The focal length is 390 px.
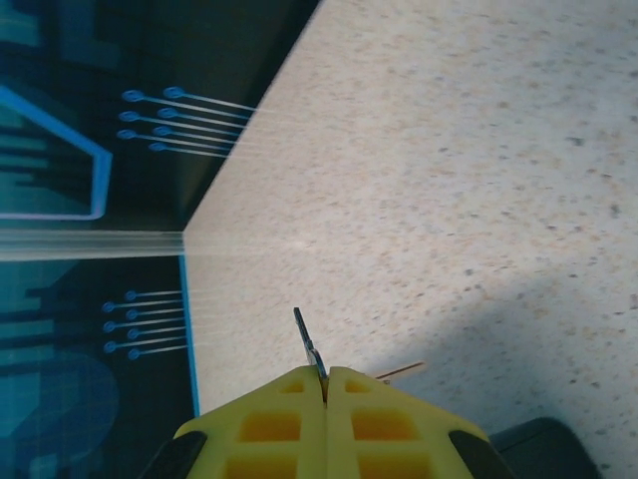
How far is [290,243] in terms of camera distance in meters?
0.374

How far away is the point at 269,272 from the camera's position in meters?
0.415

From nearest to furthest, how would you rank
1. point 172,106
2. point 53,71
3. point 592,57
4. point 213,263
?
1. point 592,57
2. point 53,71
3. point 172,106
4. point 213,263

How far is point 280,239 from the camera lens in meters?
0.393

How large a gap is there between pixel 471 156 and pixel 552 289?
0.255ft

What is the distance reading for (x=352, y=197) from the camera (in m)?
0.291

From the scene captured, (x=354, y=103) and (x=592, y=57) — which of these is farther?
(x=354, y=103)

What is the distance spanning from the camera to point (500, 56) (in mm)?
188

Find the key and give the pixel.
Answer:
[309, 346]

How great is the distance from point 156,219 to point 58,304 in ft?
0.730

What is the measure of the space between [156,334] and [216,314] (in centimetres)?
24.6

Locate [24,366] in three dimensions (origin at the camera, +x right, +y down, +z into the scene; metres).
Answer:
(-0.483, 0.201, 0.629)

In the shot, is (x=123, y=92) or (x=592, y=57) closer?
(x=592, y=57)

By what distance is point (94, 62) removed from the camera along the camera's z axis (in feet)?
1.213

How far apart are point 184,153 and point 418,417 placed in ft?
1.759

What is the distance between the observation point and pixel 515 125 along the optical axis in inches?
7.16

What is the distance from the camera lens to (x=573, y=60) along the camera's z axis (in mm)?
160

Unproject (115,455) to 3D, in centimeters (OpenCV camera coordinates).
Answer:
(-34.6, 35.7, 65.0)
